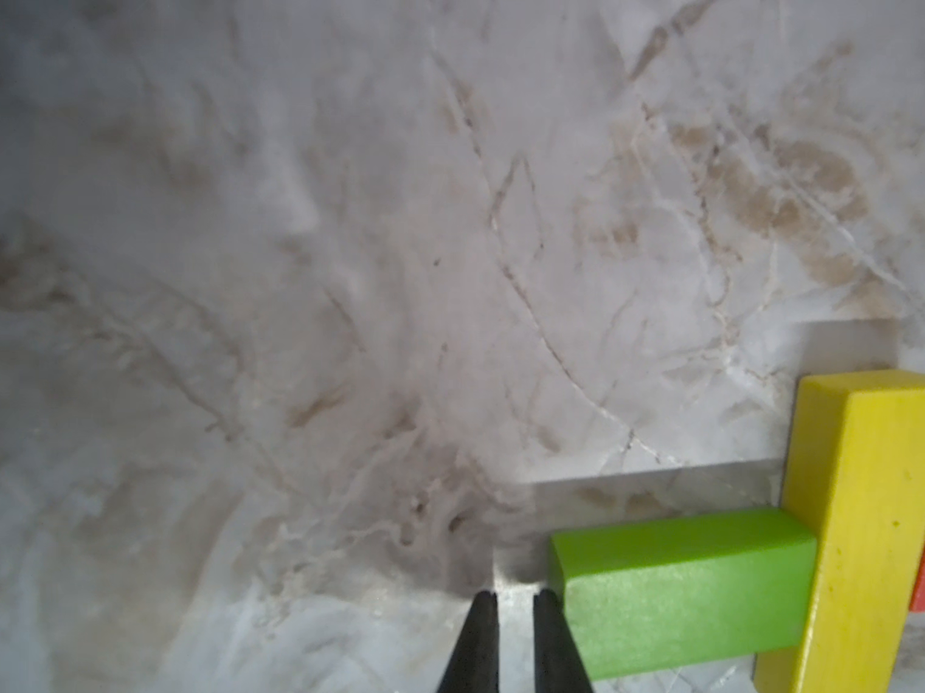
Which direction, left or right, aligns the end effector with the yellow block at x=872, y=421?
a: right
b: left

a

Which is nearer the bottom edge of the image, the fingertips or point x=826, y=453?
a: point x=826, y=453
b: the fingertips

b

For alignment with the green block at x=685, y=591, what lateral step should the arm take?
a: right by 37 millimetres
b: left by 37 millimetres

a

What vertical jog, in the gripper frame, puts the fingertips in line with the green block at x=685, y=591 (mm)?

up by 8 millimetres

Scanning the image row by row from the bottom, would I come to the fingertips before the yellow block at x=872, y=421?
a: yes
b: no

a

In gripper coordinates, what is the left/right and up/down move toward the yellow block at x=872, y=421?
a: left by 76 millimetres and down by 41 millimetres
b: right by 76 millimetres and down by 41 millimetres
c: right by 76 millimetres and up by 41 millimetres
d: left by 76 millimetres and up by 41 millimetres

c

